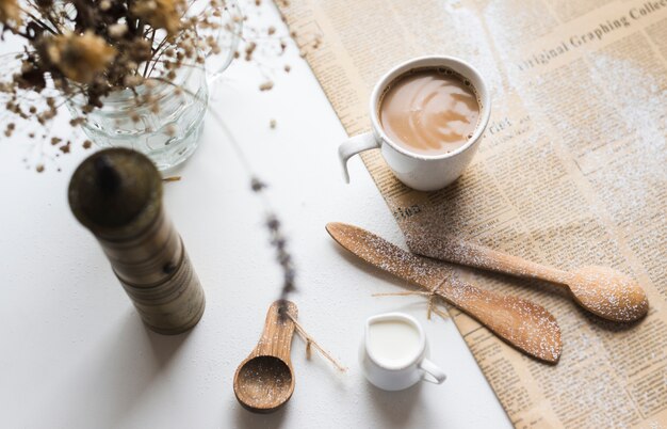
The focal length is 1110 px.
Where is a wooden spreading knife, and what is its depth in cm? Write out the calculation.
Position in the image: (460, 292)
Edges: (328, 224), (560, 346)
Size in pixels = √((560 − 328)² + (346 − 224)²) = 262 px
Physical size ≈ 18.0 cm
Depth = focal length × physical size ÷ size in pixels = 1110 × 18.0 ÷ 262 = 76.3 cm
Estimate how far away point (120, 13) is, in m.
0.643
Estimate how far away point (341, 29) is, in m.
0.860
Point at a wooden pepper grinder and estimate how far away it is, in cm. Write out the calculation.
Position in the image: (137, 236)
Edges: (95, 155), (184, 330)
Size in pixels = √((184 − 95)² + (330 − 155)²) = 196 px
Physical size ≈ 11.2 cm
Depth = focal length × physical size ÷ size in pixels = 1110 × 11.2 ÷ 196 = 63.4 cm
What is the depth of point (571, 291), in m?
0.765
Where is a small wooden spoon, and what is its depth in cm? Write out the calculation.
Position in the image: (580, 282)
Edges: (409, 239), (648, 305)
Size in pixels = √((648 − 409)² + (305 − 239)²) = 248 px
Physical size ≈ 17.0 cm
Depth = focal length × physical size ÷ size in pixels = 1110 × 17.0 ÷ 248 = 76.1 cm
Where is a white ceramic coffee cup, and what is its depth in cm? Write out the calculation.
Position in the image: (419, 162)
Edges: (347, 181), (481, 76)
Size in pixels = √((481 − 347)² + (181 − 76)²) = 170 px
Physical size ≈ 11.7 cm
Depth = focal length × physical size ÷ size in pixels = 1110 × 11.7 ÷ 170 = 76.4 cm
